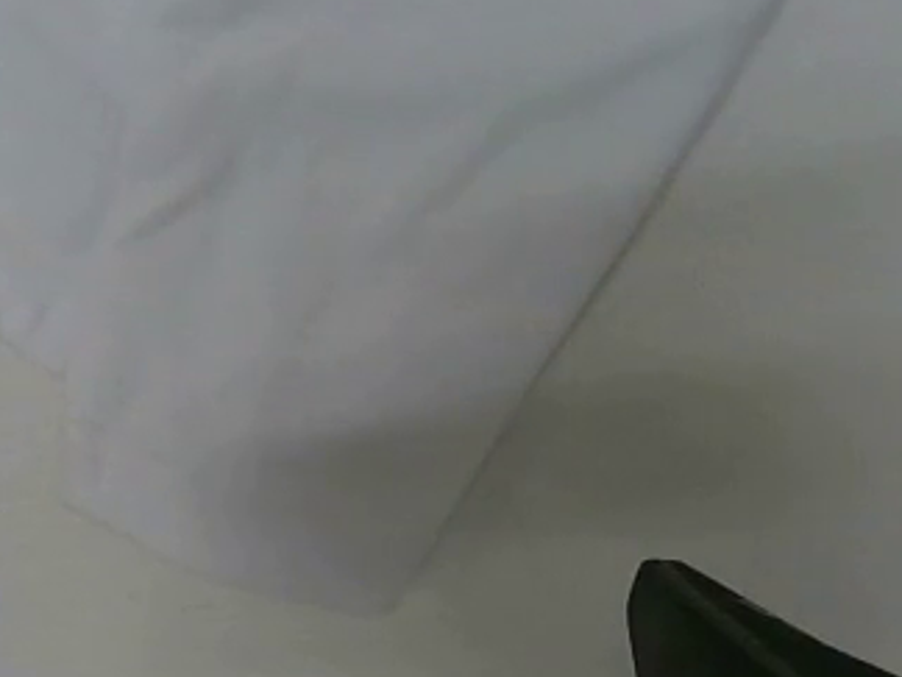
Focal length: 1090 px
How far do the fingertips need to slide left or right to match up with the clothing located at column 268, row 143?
1.2 cm left.
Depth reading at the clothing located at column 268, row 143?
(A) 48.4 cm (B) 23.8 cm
B
